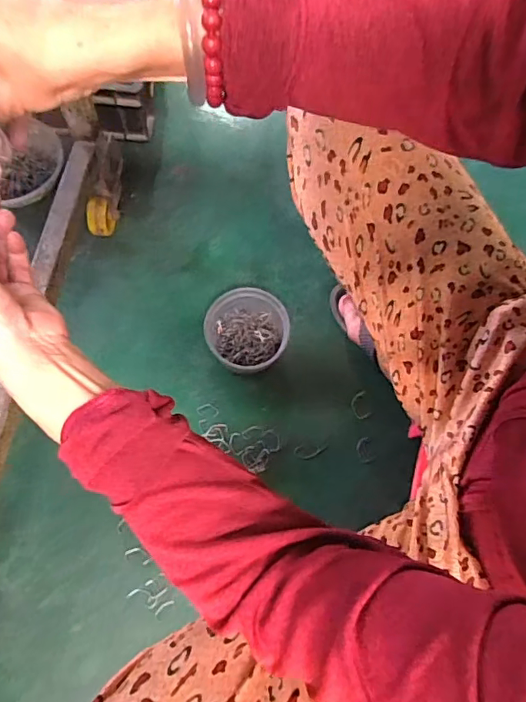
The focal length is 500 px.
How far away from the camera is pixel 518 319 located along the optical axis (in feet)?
1.443

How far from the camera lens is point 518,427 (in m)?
0.286

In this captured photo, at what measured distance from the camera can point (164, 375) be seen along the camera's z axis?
72.7cm

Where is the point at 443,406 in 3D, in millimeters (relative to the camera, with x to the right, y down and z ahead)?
(174, 54, 487)

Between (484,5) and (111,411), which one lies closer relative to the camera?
(484,5)

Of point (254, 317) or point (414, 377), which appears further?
point (254, 317)

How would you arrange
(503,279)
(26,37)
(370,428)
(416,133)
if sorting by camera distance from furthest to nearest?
1. (370,428)
2. (503,279)
3. (416,133)
4. (26,37)

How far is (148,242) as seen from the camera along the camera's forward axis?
0.806 metres

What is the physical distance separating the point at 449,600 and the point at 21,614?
0.601 m

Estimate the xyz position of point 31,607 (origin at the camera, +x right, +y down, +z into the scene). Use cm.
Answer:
(-28.5, 31.6, 62.0)

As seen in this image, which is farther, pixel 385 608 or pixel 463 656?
pixel 385 608

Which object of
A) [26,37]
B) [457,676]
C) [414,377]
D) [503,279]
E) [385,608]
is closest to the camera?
[457,676]

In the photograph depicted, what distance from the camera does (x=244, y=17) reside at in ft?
0.813

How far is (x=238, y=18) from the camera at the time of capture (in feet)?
0.812

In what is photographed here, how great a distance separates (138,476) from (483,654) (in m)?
0.200

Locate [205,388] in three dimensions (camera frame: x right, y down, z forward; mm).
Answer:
(-82, 54, 724)

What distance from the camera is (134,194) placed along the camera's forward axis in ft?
2.720

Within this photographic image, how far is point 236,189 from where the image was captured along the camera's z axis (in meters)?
0.849

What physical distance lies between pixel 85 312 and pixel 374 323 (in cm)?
45.4

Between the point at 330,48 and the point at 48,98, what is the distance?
0.495ft

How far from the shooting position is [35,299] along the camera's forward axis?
1.174 feet

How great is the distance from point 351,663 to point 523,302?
0.346 meters

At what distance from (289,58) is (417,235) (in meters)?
0.218
